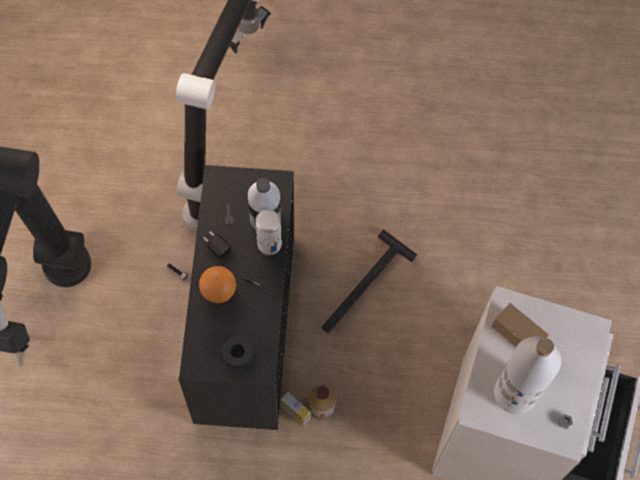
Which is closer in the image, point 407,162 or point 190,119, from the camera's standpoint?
point 190,119

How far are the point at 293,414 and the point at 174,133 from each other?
855mm

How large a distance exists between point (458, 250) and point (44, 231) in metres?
1.059

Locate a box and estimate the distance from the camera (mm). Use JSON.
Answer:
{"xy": [516, 326], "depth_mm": 2351}

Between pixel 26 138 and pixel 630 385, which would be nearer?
pixel 630 385

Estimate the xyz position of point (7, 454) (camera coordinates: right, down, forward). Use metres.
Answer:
(-0.753, 0.517, 2.777)

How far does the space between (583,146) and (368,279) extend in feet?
2.354

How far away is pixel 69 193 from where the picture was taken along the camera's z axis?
3.054 metres

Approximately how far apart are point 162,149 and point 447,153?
0.770m

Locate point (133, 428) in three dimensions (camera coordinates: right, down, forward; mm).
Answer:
(-454, 459, 2808)

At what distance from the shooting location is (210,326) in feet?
8.243

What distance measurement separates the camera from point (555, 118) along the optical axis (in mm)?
3170

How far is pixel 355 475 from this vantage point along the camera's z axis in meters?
2.772

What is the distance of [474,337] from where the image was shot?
265.2 cm

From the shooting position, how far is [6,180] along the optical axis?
234.8cm

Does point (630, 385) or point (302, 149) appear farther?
point (302, 149)

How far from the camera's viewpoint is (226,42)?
2.706 meters

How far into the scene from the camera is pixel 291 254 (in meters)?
2.985

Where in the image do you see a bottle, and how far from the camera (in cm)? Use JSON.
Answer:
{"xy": [527, 375], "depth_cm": 211.5}
